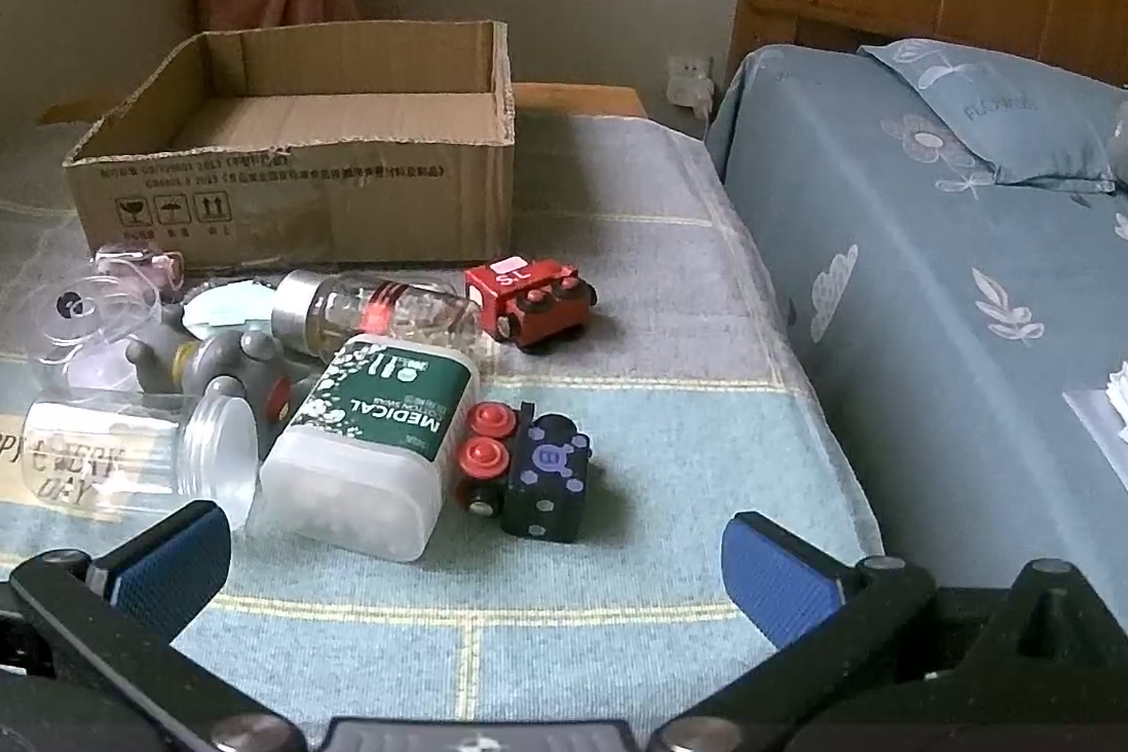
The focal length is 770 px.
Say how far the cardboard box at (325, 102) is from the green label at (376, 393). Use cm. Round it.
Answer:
36
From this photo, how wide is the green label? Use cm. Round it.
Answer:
6
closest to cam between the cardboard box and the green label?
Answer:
green label
